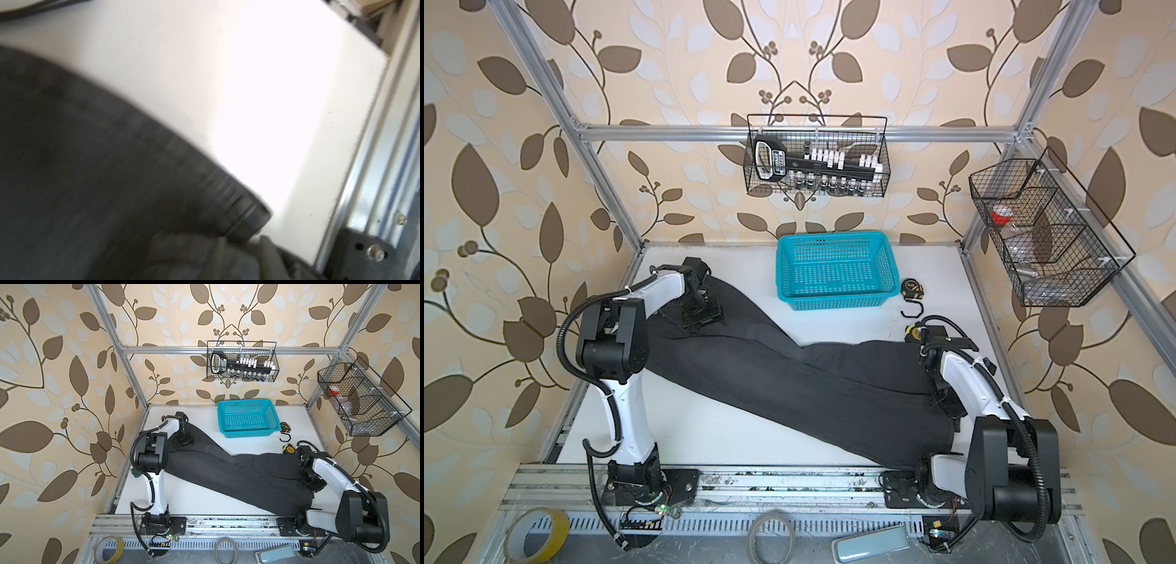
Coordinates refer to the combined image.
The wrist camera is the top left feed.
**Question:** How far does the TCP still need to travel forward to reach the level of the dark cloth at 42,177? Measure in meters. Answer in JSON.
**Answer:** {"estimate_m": 0.025}

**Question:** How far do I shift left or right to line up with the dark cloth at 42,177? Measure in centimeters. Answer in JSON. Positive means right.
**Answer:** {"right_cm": -10.4}

